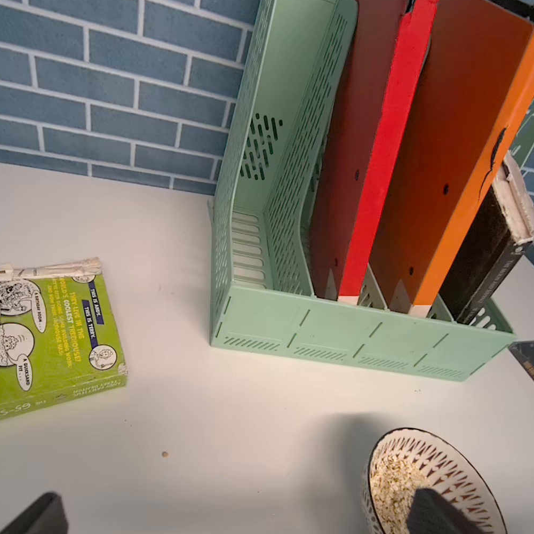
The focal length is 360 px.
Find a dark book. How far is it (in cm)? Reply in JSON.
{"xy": [503, 233], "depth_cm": 29.8}
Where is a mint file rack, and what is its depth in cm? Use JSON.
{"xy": [268, 317], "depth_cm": 35.3}
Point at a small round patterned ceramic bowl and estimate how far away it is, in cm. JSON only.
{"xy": [414, 460], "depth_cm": 31.2}
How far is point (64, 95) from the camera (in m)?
0.466
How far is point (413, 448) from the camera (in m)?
0.311
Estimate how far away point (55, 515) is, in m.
0.086
